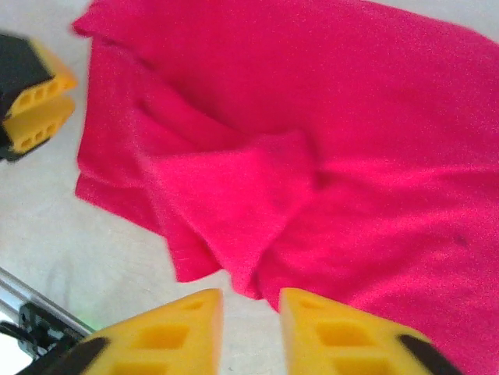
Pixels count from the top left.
The estimated depth of the t-shirt @ (235,212) from the camera is 176 mm.
The side-to-side move that centers the gripper on the t-shirt @ (235,212) is 8 mm to the left.
